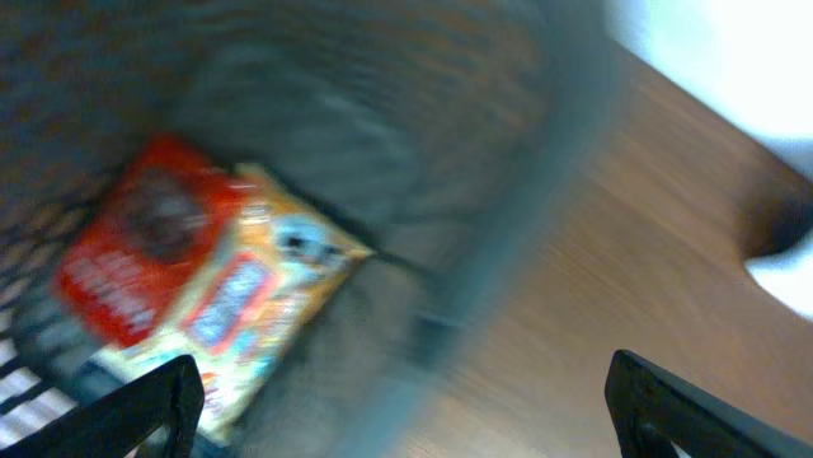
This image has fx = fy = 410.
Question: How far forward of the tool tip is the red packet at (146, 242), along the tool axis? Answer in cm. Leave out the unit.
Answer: 23.0

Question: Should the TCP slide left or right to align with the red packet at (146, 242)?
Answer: left

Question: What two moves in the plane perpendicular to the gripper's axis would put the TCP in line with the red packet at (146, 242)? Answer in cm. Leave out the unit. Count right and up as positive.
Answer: -21.7, -8.7

